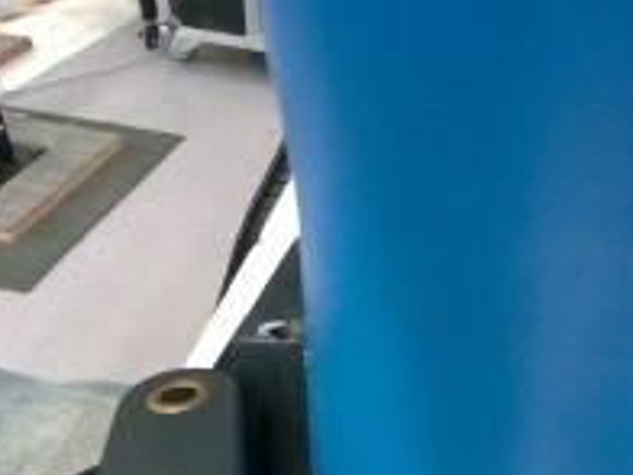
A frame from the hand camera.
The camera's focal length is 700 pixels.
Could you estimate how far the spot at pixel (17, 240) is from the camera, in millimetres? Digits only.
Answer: 1535
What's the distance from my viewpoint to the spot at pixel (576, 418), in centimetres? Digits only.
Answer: 5.1
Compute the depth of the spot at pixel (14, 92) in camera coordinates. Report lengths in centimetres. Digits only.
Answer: 207.7
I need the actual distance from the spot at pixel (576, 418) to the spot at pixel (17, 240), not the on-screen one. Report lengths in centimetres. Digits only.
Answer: 160.0
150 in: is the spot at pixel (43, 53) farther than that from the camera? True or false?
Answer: False.
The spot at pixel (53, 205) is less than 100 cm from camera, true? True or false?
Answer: False.
